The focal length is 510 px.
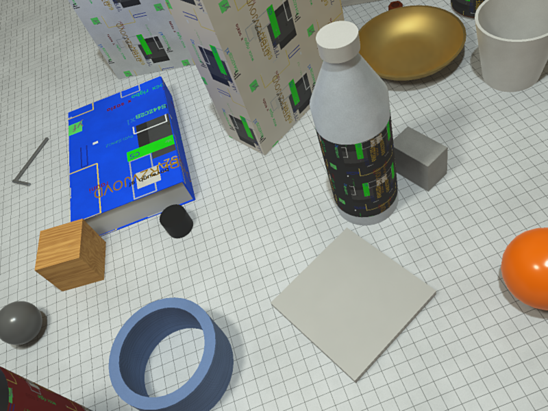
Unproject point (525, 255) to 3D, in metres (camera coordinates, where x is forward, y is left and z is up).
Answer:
(0.387, -0.190, -0.038)

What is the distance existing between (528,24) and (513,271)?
300mm

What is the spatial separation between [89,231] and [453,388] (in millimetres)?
381

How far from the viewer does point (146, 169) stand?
572 millimetres

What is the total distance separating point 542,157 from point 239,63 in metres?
0.307

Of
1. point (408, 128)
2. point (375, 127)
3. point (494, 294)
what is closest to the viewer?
point (375, 127)

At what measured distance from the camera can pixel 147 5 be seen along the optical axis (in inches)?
25.39

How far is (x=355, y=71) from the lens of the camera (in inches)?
14.62

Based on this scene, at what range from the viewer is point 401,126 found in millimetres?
562

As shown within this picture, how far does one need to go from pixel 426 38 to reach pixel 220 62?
282mm

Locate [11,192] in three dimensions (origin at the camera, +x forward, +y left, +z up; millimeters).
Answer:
(661, 338, 16)

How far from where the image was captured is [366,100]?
0.383m

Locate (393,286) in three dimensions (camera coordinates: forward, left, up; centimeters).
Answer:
(45.1, -10.5, -7.1)

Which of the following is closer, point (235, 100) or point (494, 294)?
point (494, 294)

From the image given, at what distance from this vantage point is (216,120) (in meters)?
0.643

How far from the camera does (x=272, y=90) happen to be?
1.791 feet

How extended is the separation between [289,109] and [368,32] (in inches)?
6.05

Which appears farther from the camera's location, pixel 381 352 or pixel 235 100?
pixel 235 100

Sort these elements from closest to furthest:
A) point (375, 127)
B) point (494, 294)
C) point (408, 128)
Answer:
point (375, 127) → point (494, 294) → point (408, 128)

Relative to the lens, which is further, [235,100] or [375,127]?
[235,100]

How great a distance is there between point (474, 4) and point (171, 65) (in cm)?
40.1

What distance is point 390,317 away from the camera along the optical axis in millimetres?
436

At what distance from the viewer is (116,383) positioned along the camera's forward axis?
0.419 m
